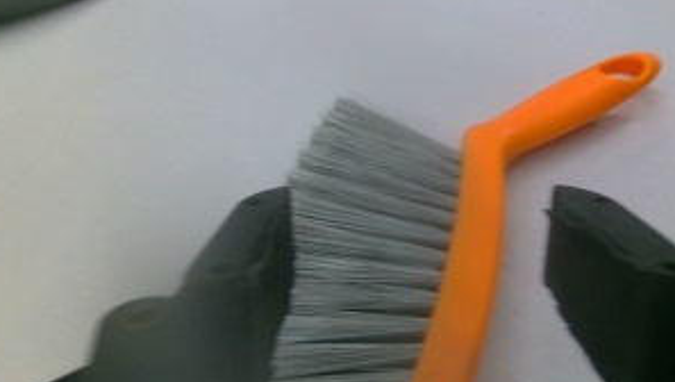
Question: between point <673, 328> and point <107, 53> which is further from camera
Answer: Point <107, 53>.

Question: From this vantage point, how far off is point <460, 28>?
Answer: 10.8 inches.

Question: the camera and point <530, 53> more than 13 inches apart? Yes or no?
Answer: No.

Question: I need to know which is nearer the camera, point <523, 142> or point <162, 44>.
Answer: Point <523, 142>.

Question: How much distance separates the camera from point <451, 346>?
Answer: 5.2 inches.

